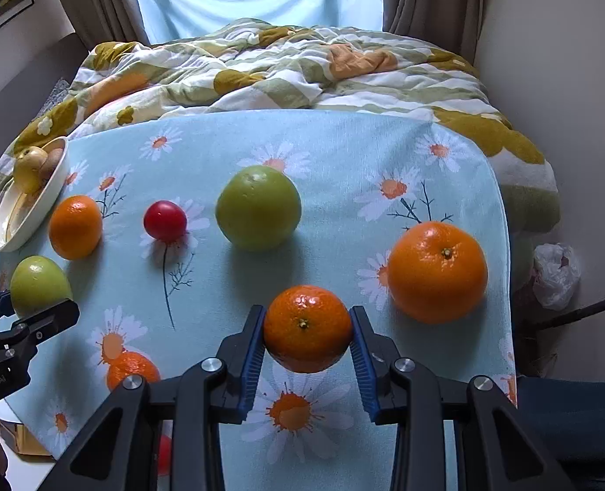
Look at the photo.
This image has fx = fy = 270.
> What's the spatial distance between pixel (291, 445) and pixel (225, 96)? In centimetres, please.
57.4 cm
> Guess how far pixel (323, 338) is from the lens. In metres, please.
0.095 m
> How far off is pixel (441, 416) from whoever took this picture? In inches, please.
2.1 in
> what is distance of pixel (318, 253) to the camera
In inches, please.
6.9 in
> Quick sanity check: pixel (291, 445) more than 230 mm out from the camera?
No
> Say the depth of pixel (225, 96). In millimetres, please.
480 mm
